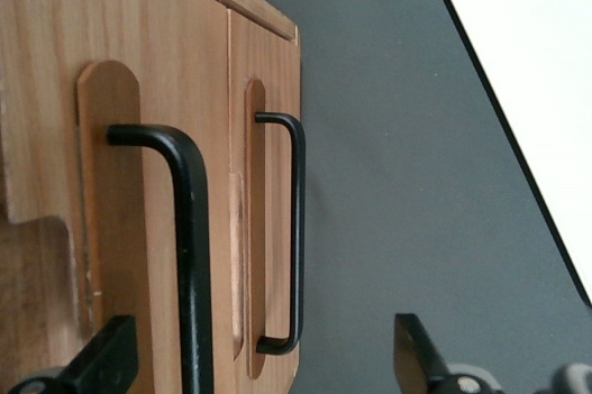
What up/down adjustment of the end effector, in its own frame, centers it on the long thin black handle at column 173, row 144? No need to be exact. Answer in a sentence.

Seen from the wrist camera, the long thin black handle at column 173, row 144 sits off the gripper axis vertically, at 64 mm up.

can u tell if the long thin black handle at column 173, row 144 is left or right of gripper
Answer in a sentence.

Aligning the TCP with the long thin black handle at column 173, row 144 requires a shift to the left.

